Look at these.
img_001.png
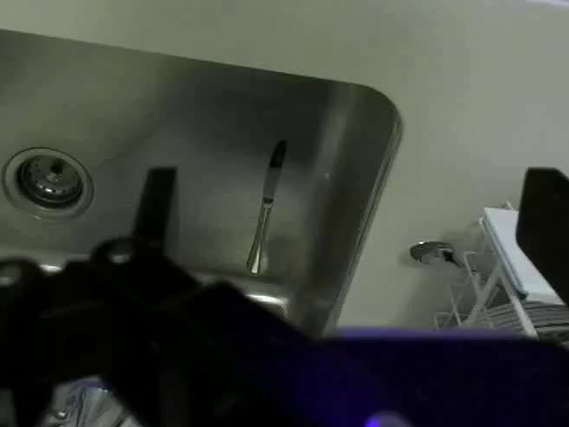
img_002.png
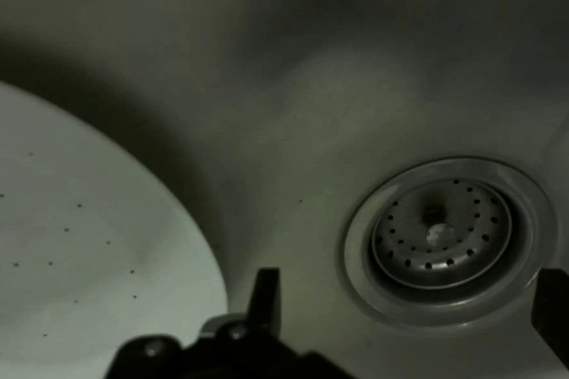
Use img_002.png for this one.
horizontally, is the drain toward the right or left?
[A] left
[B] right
B

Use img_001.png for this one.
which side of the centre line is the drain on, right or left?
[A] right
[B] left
B

